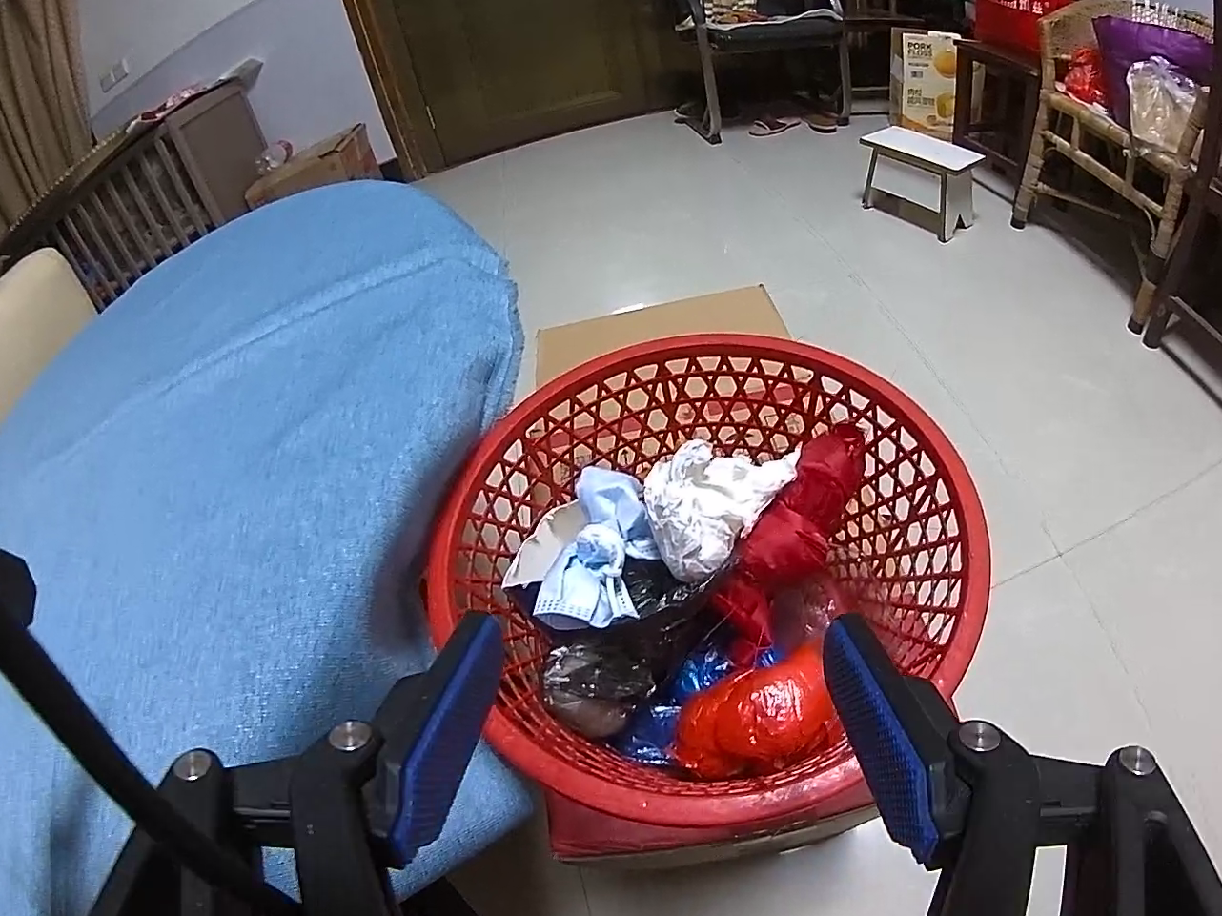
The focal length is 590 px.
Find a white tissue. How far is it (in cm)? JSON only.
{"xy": [703, 502], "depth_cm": 24.8}
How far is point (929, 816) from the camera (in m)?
0.06
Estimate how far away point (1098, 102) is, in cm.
97.5
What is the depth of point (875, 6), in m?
1.91
